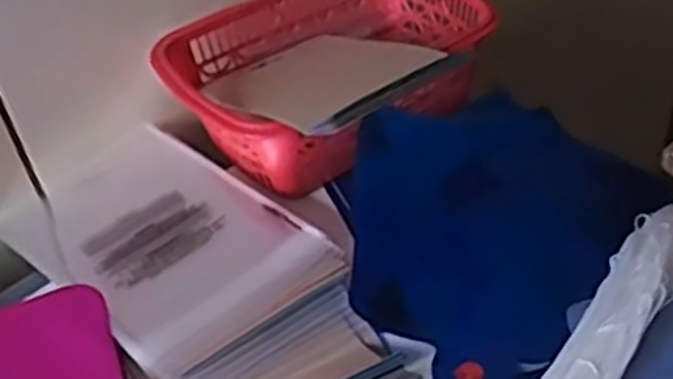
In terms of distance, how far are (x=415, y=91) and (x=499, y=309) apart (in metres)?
0.18

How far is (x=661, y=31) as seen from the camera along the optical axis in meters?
1.17

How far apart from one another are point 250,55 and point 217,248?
0.18 metres

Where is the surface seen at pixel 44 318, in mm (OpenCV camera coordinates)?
(-162, 74, 537)

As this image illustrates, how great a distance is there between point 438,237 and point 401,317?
0.06 m

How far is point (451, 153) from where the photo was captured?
1.962ft

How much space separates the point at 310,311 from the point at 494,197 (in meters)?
0.15

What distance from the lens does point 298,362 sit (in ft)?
1.66

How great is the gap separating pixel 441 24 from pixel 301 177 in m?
0.18

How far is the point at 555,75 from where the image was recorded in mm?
1231

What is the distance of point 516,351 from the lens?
0.49 meters

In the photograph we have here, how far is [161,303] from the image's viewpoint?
1.748ft

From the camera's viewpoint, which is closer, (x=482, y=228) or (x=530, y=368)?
(x=530, y=368)

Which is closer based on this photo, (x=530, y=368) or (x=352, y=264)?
(x=530, y=368)

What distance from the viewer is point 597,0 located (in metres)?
1.14

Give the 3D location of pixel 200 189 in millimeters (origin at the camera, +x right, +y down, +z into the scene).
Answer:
(-86, 1, 605)

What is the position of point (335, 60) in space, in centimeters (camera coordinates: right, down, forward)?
(0.2, -9.0, 62.9)

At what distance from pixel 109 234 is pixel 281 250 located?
11.3 centimetres

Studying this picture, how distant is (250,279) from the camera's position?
1.755ft

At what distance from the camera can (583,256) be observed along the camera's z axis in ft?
1.76
